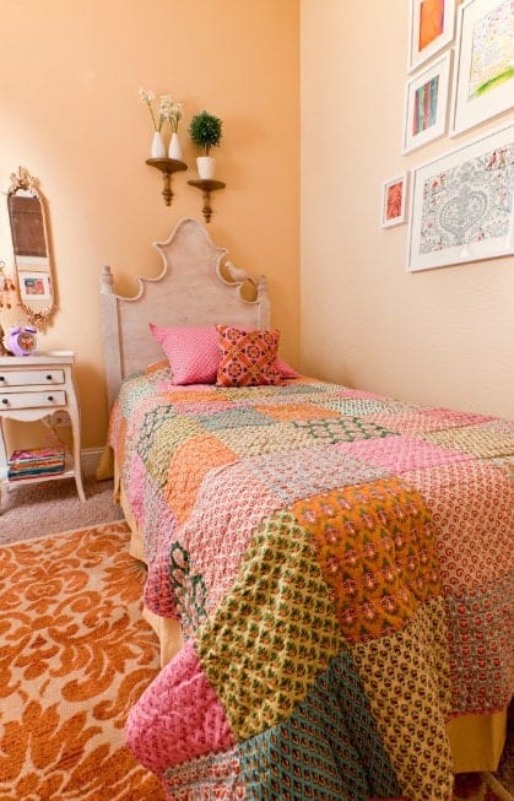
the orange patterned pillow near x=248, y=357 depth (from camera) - 2.3 m
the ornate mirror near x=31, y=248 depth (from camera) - 2.5 m
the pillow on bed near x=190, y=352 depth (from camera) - 2.4 m
